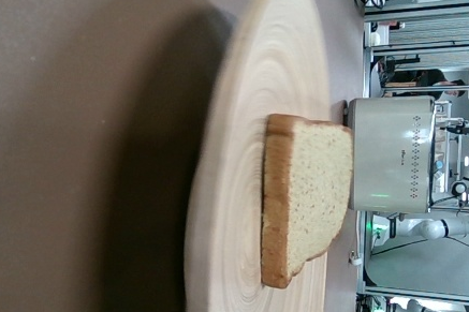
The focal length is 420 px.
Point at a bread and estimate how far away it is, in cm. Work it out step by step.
Location: (306, 192)
Edge pixels: (305, 261), (308, 119)
Span in pixels = √((308 − 305)² + (261 − 119)²) = 142 px
Real span ≈ 9.3 cm
Distance = focal length × real span / span in pixels = 420 × 9.3 / 142 = 27.5 cm
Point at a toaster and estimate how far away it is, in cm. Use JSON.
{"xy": [392, 154], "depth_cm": 87.6}
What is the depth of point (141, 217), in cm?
16.7
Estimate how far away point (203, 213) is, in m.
0.125
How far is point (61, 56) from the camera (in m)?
0.127
